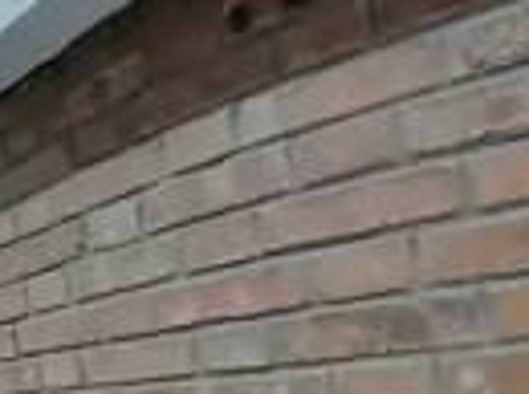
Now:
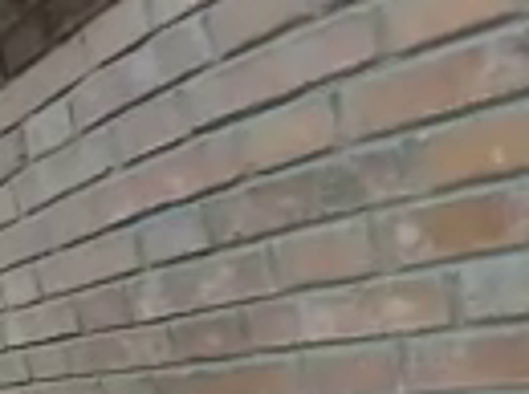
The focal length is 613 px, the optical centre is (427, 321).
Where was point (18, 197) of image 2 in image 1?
[71, 284]
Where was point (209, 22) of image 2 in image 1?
[293, 151]
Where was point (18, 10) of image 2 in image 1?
[94, 104]
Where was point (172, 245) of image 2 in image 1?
[230, 357]
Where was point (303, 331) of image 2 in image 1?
out of view
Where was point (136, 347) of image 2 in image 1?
out of view
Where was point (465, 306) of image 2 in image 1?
out of view
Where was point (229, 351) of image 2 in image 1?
out of view
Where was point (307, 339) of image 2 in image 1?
out of view
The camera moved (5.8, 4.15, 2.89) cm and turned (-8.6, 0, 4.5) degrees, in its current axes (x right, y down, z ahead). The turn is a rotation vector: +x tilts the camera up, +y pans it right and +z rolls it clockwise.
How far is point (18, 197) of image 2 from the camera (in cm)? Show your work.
Same point in image 1: (71, 284)
Lens distortion: too large to triangulate
Depth by eye ~ 75.5 cm
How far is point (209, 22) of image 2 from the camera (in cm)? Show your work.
Same point in image 1: (293, 151)
Lens distortion: too large to triangulate
Depth by eye ~ 54.8 cm
